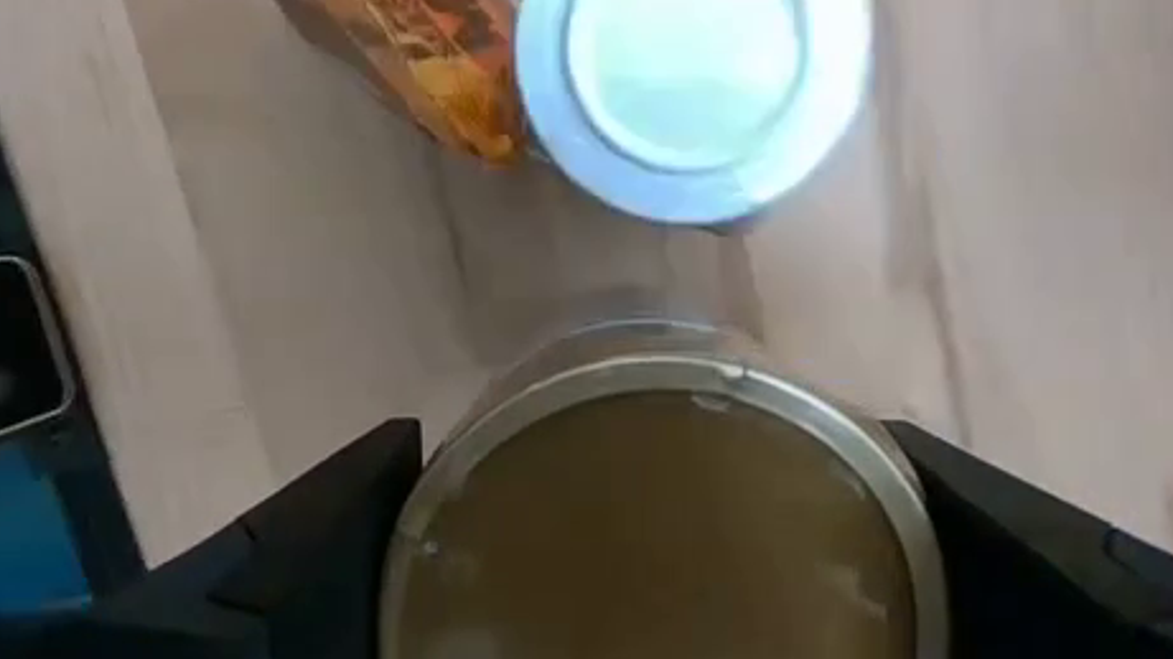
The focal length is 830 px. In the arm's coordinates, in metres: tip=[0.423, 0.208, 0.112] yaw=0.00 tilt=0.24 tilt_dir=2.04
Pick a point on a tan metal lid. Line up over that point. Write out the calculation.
Tan metal lid: pixel (662, 550)
Spot straight below the gripper: (654, 453)
Error right in the picture ≈ 0.001 m
Error up in the picture ≈ 0.000 m
Picture right, in the arm's axes = (cos(yaw), sin(yaw)) = (cos(0.00), sin(0.00)) = (1.000, 0.000)
Picture up, in the arm's axes = (-sin(yaw), cos(yaw)) = (0.000, 1.000)
Move = error right × picture right + error up × picture up = 0.001 × (1.000, 0.000) + 0.000 × (0.000, 1.000) = (0.001, 0.000) m
New position = tip + move = (0.423, 0.208) + (0.001, 0.000) = (0.424, 0.208) m
Distance to move = √(0.001² + 0.000²) = 0.001 m
Lined up before the move (within 0.02 m)? 0.001 < 0.02, so yes
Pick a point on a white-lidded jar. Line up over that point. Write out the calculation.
White-lidded jar: pixel (695, 36)
Spot straight below the gripper: (654, 453)
Error right in the picture ≈ 0.004 m
Error up in the picture ≈ 0.054 m
Picture right, in the arm's axes = (cos(yaw), sin(yaw)) = (cos(0.00), sin(0.00)) = (1.000, 0.000)
Picture up, in the arm's axes = (-sin(yaw), cos(yaw)) = (0.000, 1.000)
Move = error right × picture right + error up × picture up = 0.004 × (1.000, 0.000) + 0.054 × (0.000, 1.000) = (0.004, 0.054) m
New position = tip + move = (0.423, 0.208) + (0.004, 0.054) = (0.427, 0.262) m
Distance to move = √(0.004² + 0.054²) = 0.054 m
Lined up before the move (within 0.02 m)? 0.054 ≥ 0.02, so no
